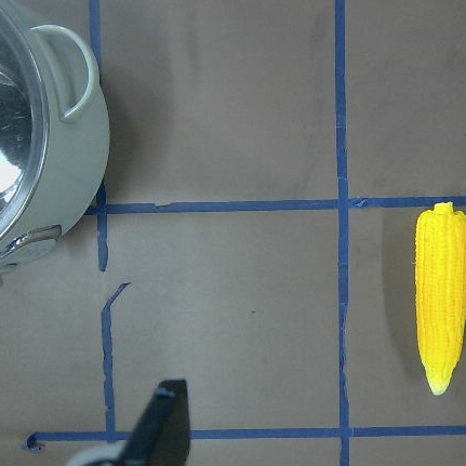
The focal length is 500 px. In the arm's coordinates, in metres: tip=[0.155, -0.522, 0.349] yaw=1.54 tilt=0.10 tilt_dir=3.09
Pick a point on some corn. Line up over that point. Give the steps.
Corn: at (443, 233)
Where the gripper would land: (315, 264)
Error right in the image ≈ 0.118 m
Error up in the image ≈ 0.031 m
Image right, in the arm's axes = (cos(yaw), sin(yaw)) = (cos(1.54), sin(1.54)) = (0.031, 1.000)
Image up, in the arm's axes = (-sin(yaw), cos(yaw)) = (-1.000, 0.031)
Move = error right · image right + error up · image up = 0.118 · (0.031, 1.000) + 0.031 · (-1.000, 0.031) = (-0.027, 0.119) m
New position = tip + move = (0.155, -0.522) + (-0.027, 0.119) = (0.128, -0.403) m
Length of the move = √((-0.027)² + 0.119²) = 0.122 m
Lined up already (within 0.02 m)? 0.122 ≥ 0.02, so no
